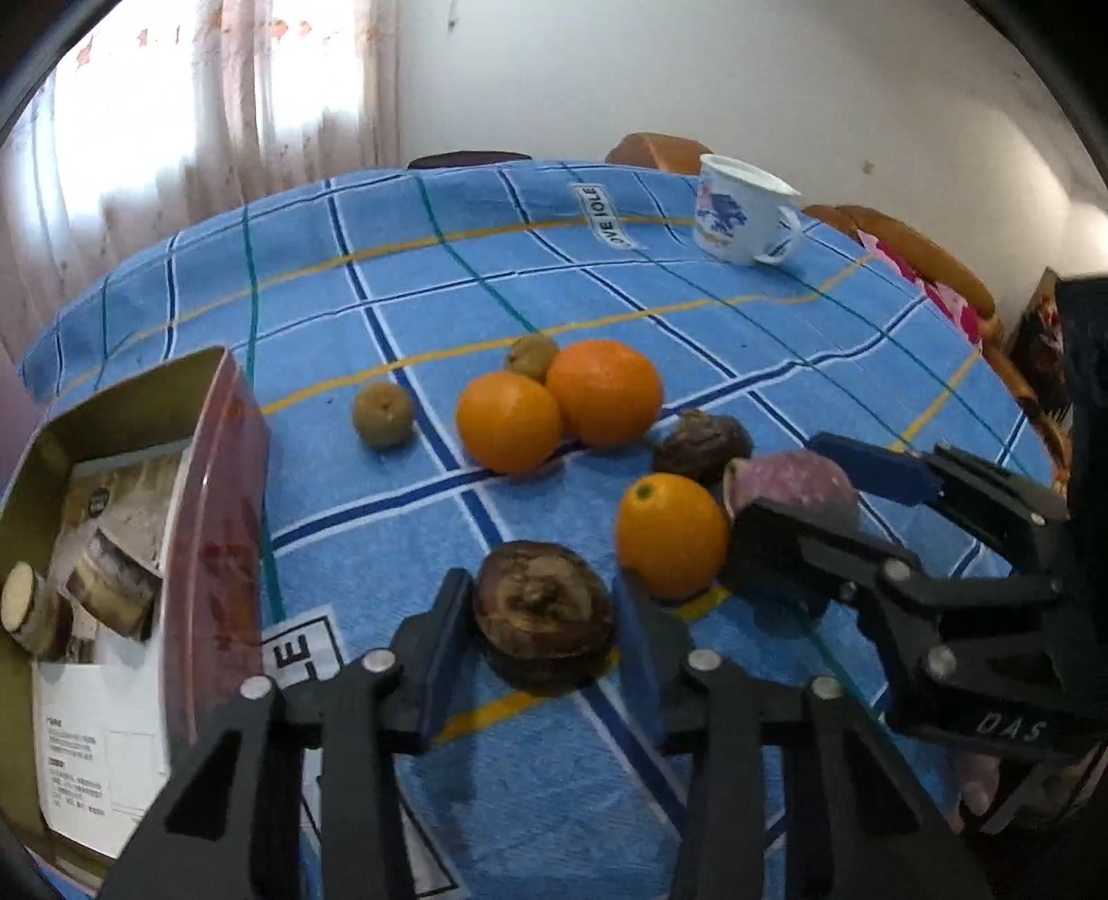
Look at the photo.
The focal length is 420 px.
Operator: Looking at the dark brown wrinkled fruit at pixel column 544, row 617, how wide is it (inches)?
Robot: 1.3
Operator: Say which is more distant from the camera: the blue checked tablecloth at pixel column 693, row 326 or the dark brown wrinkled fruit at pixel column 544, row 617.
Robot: blue checked tablecloth
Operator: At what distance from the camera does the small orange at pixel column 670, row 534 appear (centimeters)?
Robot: 10.8
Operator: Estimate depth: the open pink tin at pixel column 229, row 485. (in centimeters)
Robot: 11.3
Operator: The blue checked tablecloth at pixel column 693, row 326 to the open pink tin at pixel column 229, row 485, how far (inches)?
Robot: 9.9
